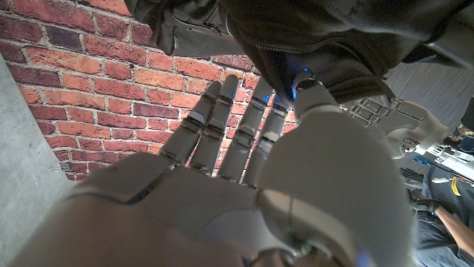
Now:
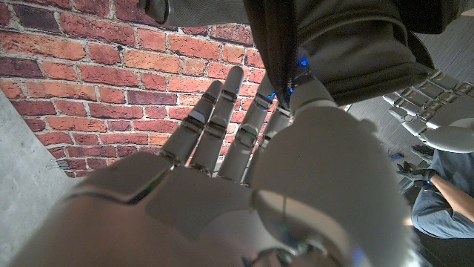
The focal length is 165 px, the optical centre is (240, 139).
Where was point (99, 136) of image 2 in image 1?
[103, 142]
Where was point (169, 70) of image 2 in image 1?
[173, 88]
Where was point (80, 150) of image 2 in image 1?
[83, 155]
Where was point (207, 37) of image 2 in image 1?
[209, 61]
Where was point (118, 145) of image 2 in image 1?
[120, 152]
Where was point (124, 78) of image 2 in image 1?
[132, 92]
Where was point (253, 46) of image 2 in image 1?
[251, 71]
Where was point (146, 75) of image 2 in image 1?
[152, 90]
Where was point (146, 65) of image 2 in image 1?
[153, 82]
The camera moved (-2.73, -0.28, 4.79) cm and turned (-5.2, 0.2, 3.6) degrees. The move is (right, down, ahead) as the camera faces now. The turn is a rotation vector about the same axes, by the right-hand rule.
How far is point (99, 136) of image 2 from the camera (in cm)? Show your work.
In image 1: (103, 142)
Lens distortion: small
With the camera's turn undone = (103, 142) rotated by (5.2, -0.2, -3.6) degrees = (102, 136)
Disparity in x = 102 − 99 = 3 px, too small to triangulate
Estimated depth ≈ 73.0 cm
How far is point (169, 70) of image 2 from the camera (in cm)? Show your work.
In image 1: (173, 88)
Lens distortion: small, but non-square pixels can throw off triangulation
Estimated depth ≈ 64.8 cm
